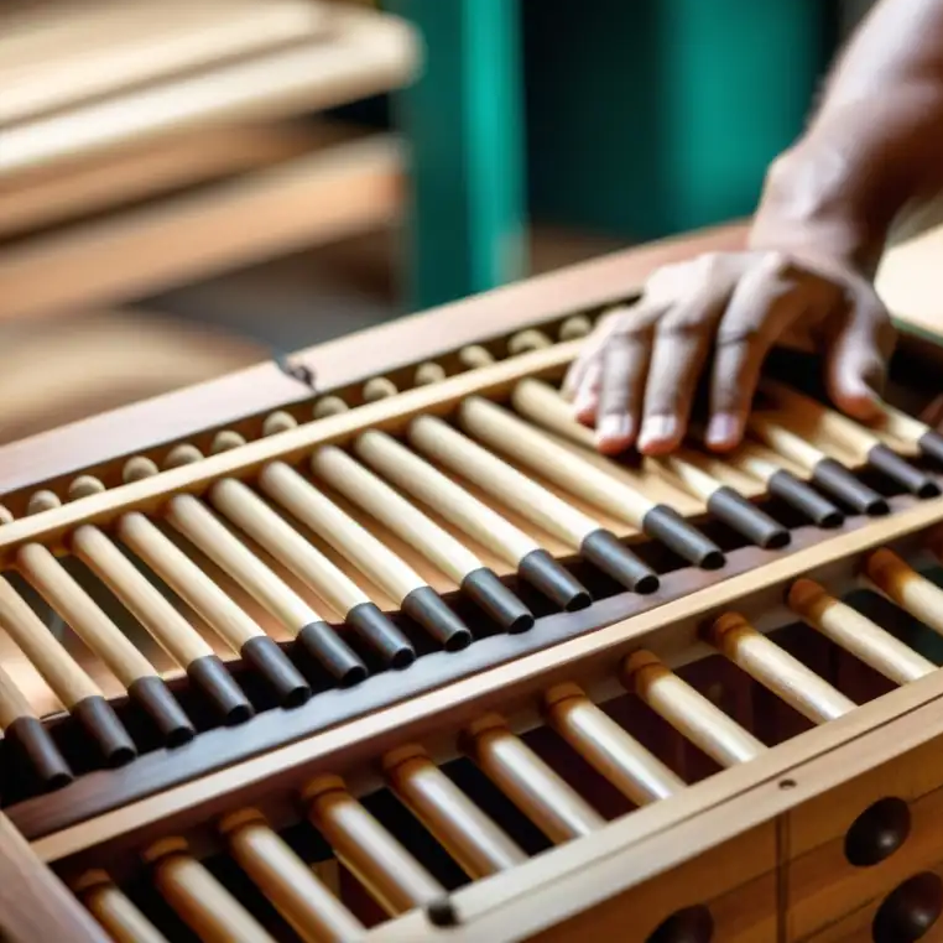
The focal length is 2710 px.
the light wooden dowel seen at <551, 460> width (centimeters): 1.8
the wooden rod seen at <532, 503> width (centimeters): 1.7
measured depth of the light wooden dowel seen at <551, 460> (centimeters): 139.9
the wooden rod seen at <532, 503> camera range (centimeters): 136.0
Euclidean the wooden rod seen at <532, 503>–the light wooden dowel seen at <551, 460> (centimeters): 4.5
